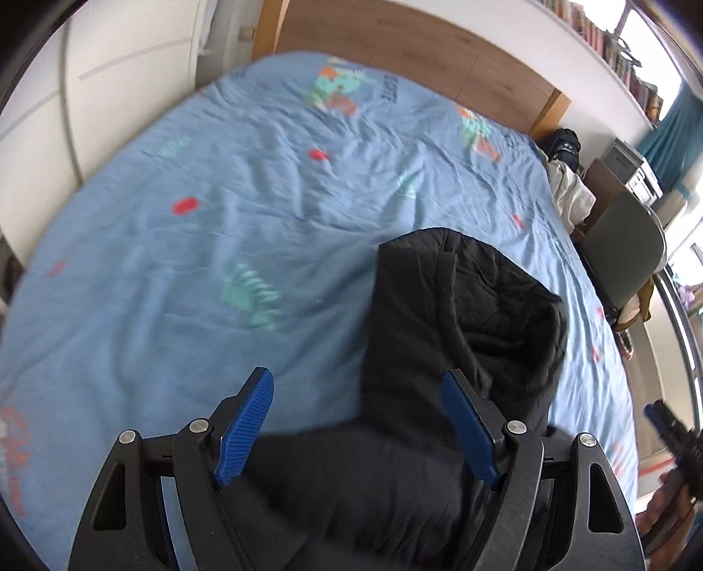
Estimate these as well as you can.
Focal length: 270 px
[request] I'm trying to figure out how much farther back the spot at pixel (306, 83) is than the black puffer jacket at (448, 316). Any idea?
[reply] 439 mm
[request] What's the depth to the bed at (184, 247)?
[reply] 303 mm
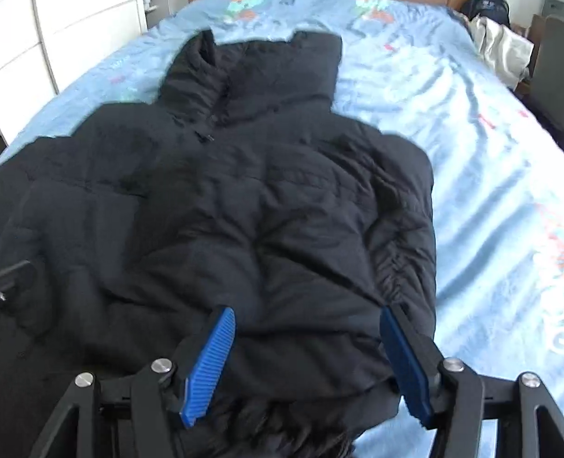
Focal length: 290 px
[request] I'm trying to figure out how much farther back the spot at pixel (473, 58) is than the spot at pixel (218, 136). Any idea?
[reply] 450 mm
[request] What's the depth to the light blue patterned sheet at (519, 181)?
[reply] 291 mm
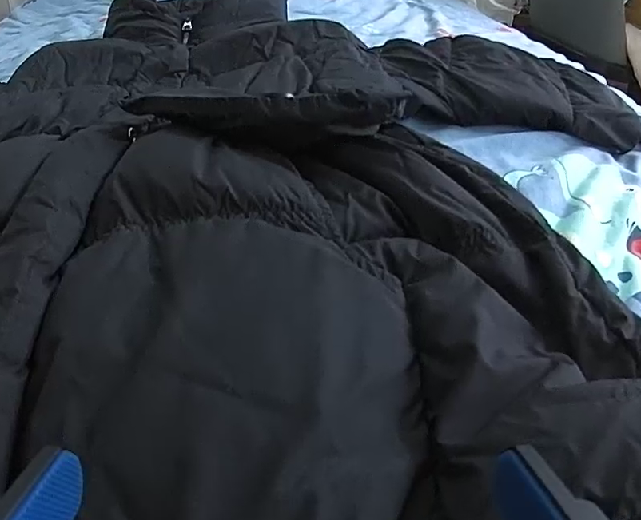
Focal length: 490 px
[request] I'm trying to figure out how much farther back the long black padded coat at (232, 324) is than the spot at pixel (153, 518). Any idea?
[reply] 53 mm
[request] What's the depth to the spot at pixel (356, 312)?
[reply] 209 mm
